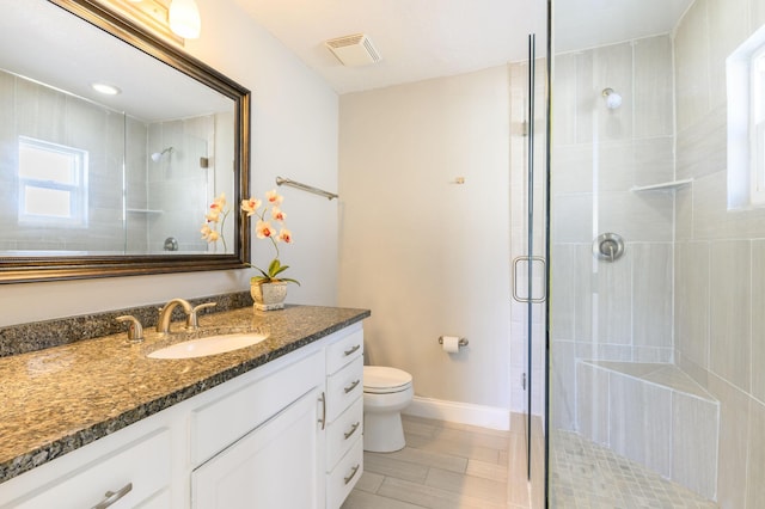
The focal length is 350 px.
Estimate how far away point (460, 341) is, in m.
2.352
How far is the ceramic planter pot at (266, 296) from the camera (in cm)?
167.4
